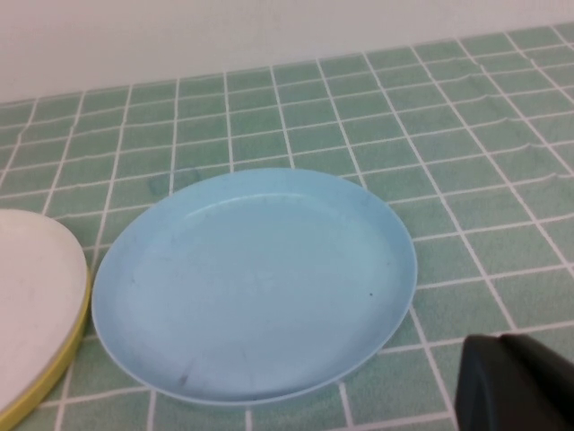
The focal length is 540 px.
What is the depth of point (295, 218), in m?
0.373
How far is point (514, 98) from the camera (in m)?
0.461
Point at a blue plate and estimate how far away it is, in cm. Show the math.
Position in the image: (256, 284)
Opposite edges: (93, 314), (416, 258)
Size in pixels = √((416 − 93)² + (314 − 258)²) = 328 px
Physical size ≈ 19.0 cm
Depth = focal length × physical size ÷ size in pixels = 540 × 19.0 ÷ 328 = 31.3 cm
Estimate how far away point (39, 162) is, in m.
0.451
